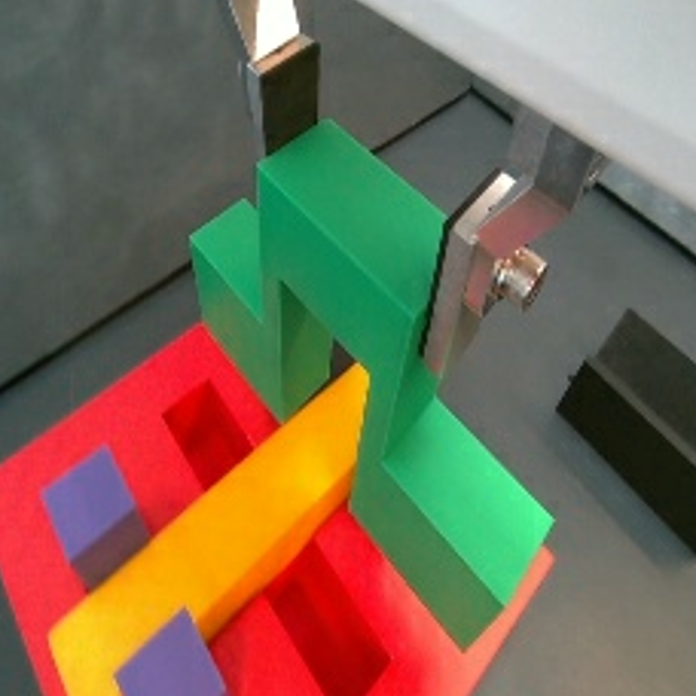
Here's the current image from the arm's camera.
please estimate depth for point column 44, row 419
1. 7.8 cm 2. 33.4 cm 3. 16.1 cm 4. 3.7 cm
2. 33.4 cm
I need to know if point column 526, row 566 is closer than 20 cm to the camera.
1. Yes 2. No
1. Yes
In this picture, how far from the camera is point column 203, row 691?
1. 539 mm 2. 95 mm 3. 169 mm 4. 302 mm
3. 169 mm
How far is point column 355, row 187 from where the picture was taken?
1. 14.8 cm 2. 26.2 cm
1. 14.8 cm
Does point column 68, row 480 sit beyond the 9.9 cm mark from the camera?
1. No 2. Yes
2. Yes
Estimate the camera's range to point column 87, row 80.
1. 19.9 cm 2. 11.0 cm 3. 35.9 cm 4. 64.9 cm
3. 35.9 cm
